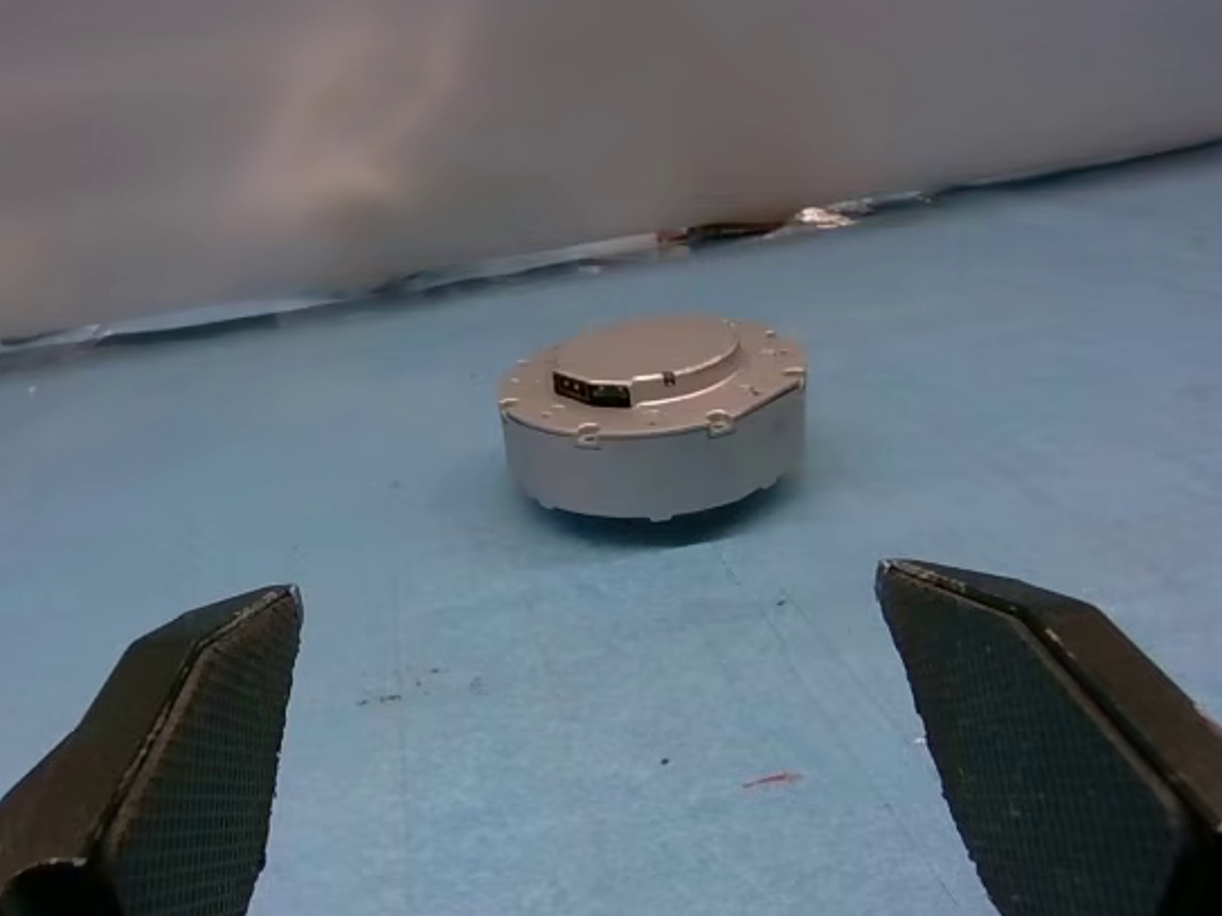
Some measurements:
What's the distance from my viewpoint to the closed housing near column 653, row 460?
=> Roughly 25.5 centimeters
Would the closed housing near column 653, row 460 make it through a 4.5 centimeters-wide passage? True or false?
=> False
